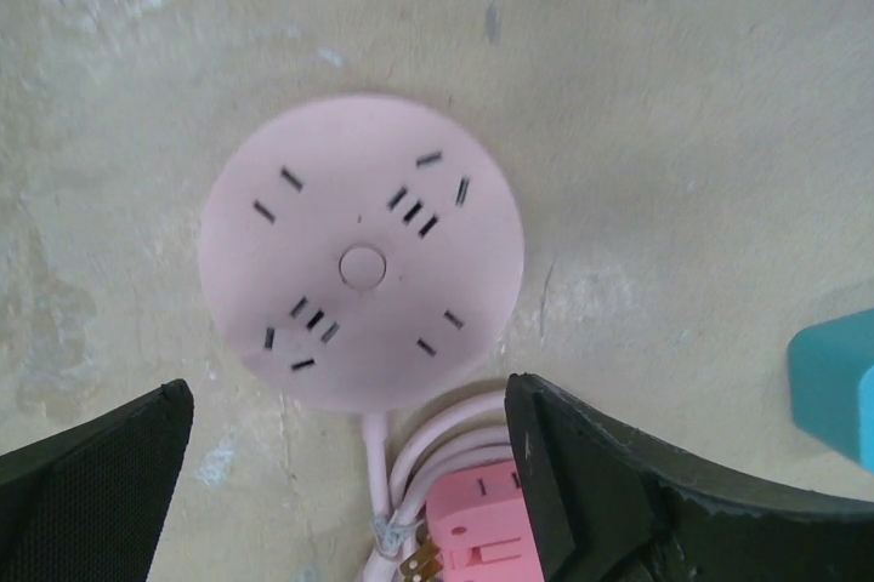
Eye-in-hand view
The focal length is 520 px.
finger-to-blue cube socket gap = 179 mm
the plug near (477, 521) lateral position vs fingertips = right by 41 mm
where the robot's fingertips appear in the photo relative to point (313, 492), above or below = above
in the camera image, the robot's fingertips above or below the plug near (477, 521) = above
